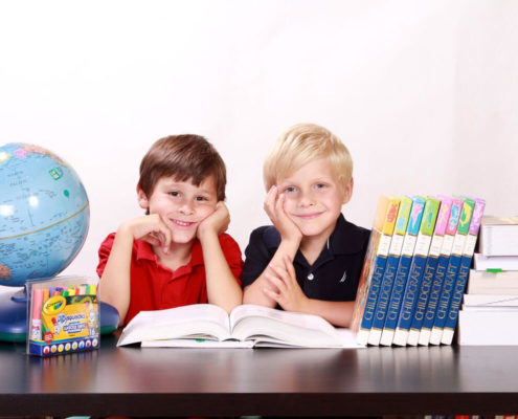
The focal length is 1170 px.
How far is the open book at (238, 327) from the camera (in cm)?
188.8
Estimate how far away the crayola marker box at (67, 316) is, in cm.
182.5
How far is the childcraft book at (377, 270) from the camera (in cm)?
188.0
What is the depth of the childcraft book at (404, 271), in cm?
187.6
